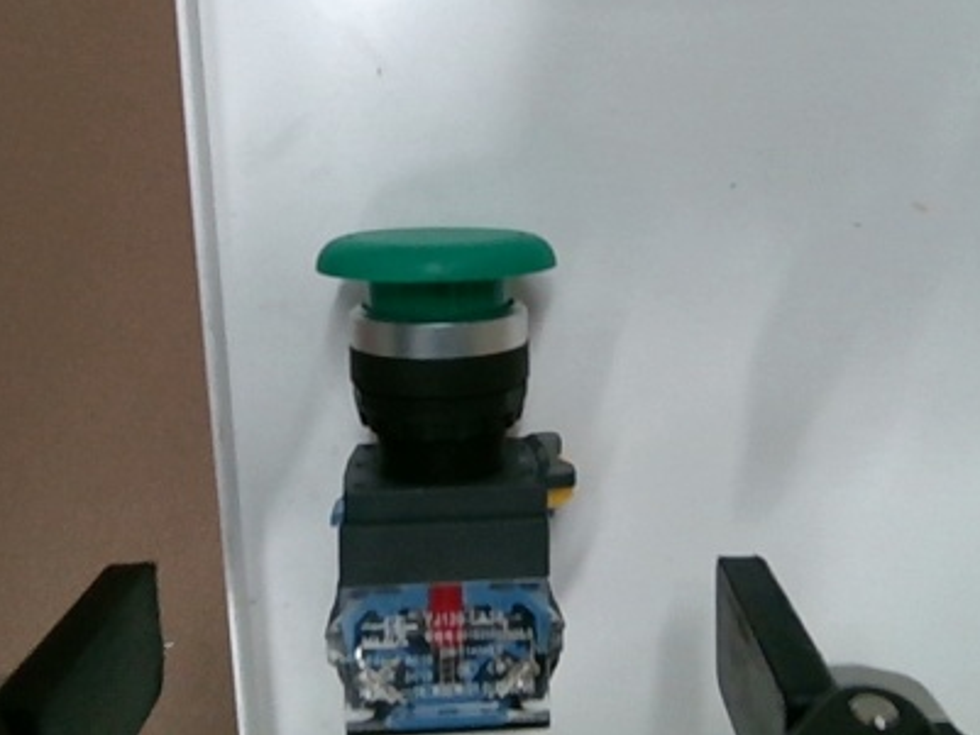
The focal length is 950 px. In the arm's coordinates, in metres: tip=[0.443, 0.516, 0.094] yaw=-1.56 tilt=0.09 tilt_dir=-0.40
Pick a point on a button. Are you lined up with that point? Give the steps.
Button: at (433, 452)
Where the gripper would land: (437, 577)
Error right in the picture: about 0.000 m
Error up in the picture: about 0.027 m
Picture right, in the arm's axes = (cos(yaw), sin(yaw)) = (cos(-1.56), sin(-1.56)) = (0.011, -1.000)
Picture up, in the arm's axes = (-sin(yaw), cos(yaw)) = (1.000, 0.011)
Move = error right * picture right + error up * picture up = 0.000 * (0.011, -1.000) + 0.027 * (1.000, 0.011) = (0.027, 0.000) m
Target = tip + move = (0.443, 0.516) + (0.027, 0.000) = (0.470, 0.516) m
Length of the move = sqrt(0.027^2 + 0.000^2) = 0.027 m
Lined up (within 0.02 m)? 0.027 >= 0.02, so no
